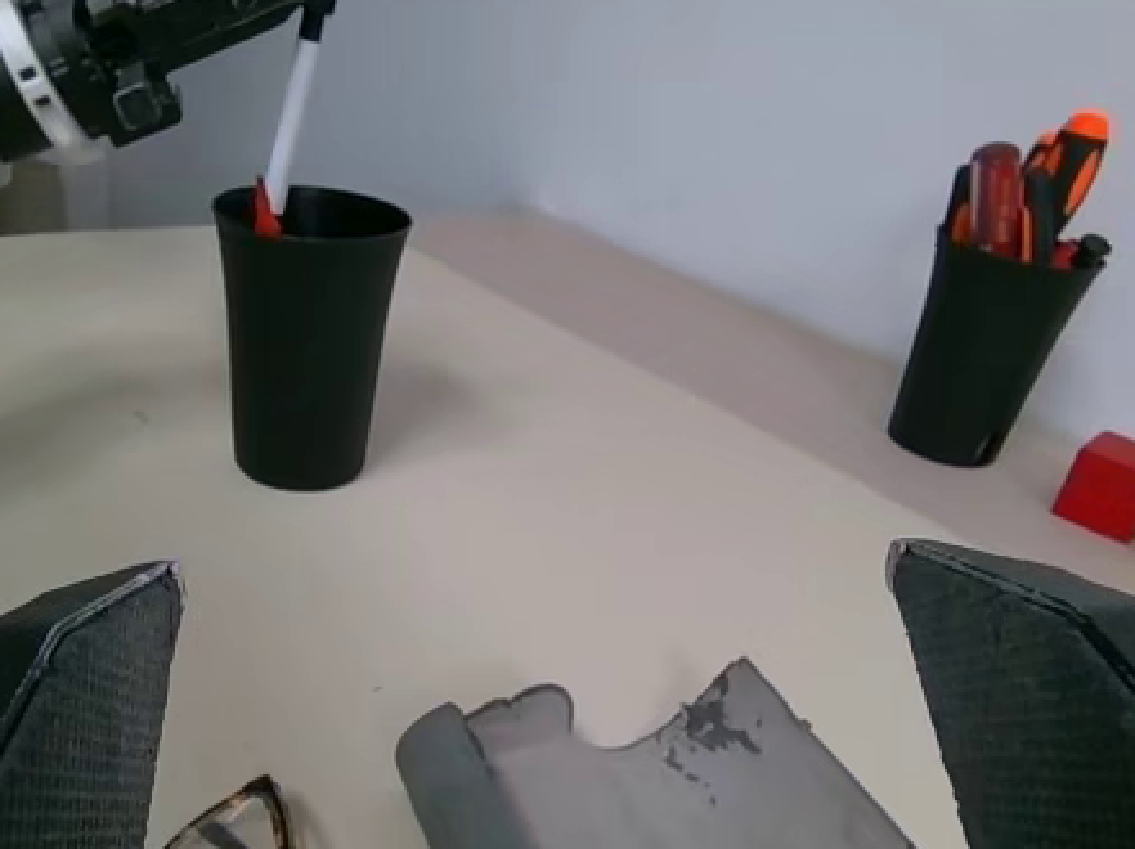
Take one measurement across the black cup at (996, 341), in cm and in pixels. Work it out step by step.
Physical span ≈ 11.0 cm
Endpoints: (964, 463), (1017, 264)
Span in the image = √((1017 - 964)² + (463 - 264)²) = 206 px
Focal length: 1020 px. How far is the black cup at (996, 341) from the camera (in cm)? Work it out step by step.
Distance from the camera = focal length · physical span / span in the image = 1020 · 11.0 / 206 = 54.5 cm
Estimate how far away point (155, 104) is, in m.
0.351
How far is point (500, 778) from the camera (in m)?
0.310
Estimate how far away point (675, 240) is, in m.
0.762
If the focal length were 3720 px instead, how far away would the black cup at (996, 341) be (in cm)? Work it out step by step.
Distance from the camera = focal length · physical span / span in the image = 3720 · 11.0 / 206 = 198.6 cm
